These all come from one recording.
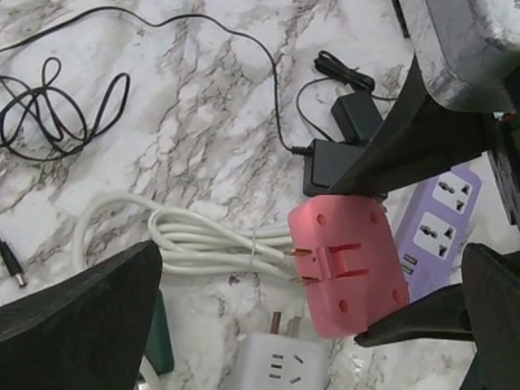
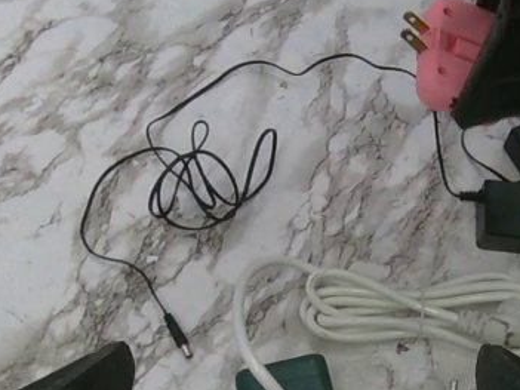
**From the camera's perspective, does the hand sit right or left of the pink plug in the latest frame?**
left

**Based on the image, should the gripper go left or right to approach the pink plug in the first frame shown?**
right

